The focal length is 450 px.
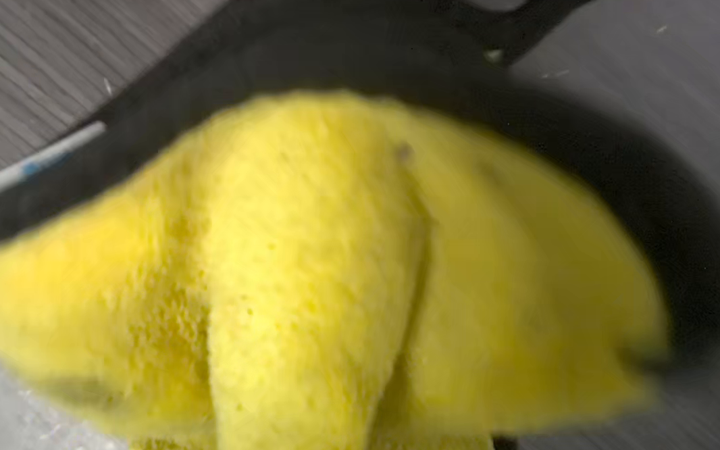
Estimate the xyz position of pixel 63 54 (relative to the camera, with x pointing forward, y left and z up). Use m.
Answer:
(0.127, 0.094, 0.050)

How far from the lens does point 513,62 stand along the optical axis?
155 millimetres

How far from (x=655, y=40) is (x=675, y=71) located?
0.038 ft

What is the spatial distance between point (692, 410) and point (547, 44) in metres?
0.12

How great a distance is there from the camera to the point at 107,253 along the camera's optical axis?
63 millimetres

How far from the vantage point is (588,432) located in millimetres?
160

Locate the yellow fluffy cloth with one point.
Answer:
[303,269]

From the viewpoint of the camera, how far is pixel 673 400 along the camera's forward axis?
0.17 meters

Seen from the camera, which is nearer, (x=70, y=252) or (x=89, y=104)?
(x=70, y=252)

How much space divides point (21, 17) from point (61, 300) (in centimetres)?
11.5

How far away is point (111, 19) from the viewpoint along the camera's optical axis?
13.0 centimetres

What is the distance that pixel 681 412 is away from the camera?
165 millimetres

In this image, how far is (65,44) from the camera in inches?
5.02

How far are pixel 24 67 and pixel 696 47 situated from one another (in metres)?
0.23

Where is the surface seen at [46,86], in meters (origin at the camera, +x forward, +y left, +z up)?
(0.127, 0.099, 0.040)

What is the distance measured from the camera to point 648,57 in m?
0.17
